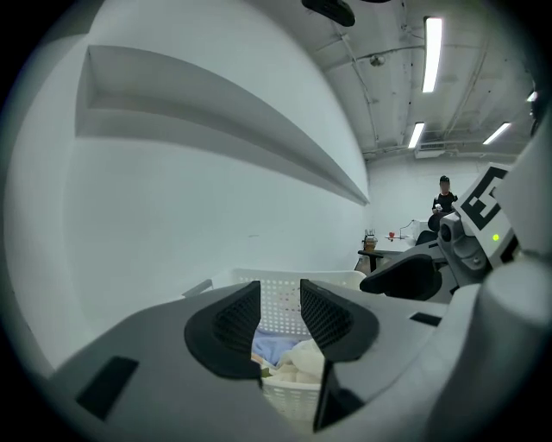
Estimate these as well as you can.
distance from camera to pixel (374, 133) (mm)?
Approx. 2294 millimeters
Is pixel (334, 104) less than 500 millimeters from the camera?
No
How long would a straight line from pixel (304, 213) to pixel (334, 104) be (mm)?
Approx. 1345 millimeters
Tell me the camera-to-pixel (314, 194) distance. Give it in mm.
Approx. 888 millimeters
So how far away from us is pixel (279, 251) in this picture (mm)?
Approx. 606 millimeters
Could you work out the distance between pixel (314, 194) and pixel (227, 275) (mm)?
Approx. 763 millimeters
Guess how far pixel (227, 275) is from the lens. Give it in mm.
Approx. 319 millimeters
